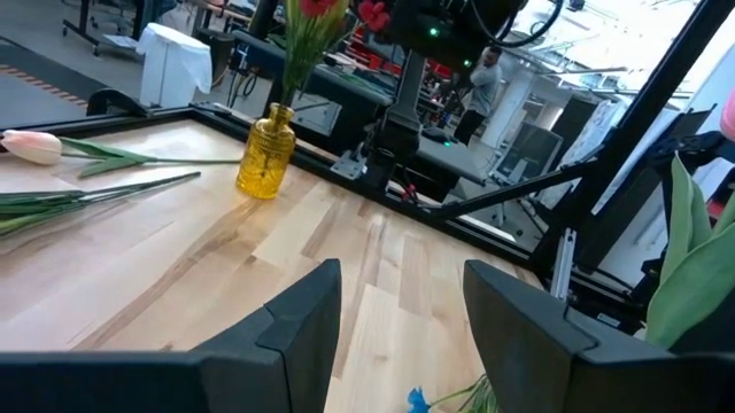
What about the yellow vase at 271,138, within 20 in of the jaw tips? Yes.
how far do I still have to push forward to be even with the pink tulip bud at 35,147 27.3 cm.
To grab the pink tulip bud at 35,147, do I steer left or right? Left.
